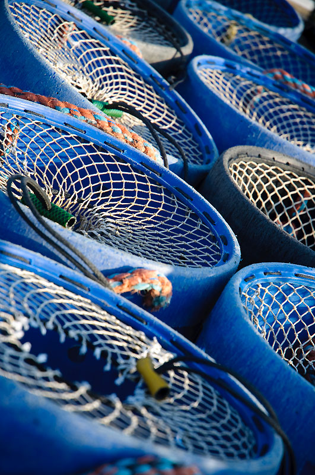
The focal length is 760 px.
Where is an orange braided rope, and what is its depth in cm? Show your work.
Position in the image: (144, 284)
Edges: (108, 276), (171, 294)
Span in the image = √((171 − 108)² + (294 − 276)²) = 66 px
True span ≈ 9.1 cm
Depth = focal length × true span ÷ span in the image = 760 × 9.1 ÷ 66 = 104.8 cm
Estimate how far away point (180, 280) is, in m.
1.113
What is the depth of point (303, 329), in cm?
132.7
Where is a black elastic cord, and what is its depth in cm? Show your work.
Position in the image: (48, 228)
Edges: (9, 178), (106, 287)
Span in the image = √((106 − 9)² + (287 − 178)²) = 146 px
True span ≈ 19.7 cm
Depth = focal length × true span ÷ span in the image = 760 × 19.7 ÷ 146 = 102.5 cm
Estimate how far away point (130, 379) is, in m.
0.945
